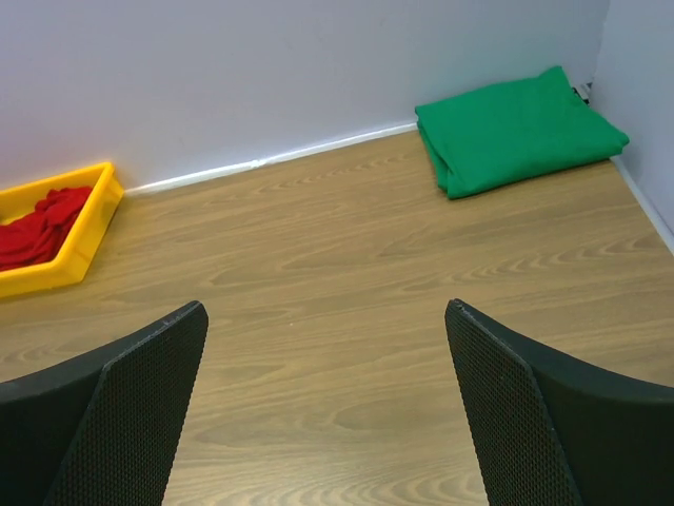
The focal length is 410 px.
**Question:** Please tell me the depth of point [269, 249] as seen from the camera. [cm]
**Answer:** 59.3 centimetres.

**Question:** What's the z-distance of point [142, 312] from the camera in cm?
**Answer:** 58.6 centimetres.

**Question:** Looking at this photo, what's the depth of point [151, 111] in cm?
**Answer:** 67.6 centimetres.

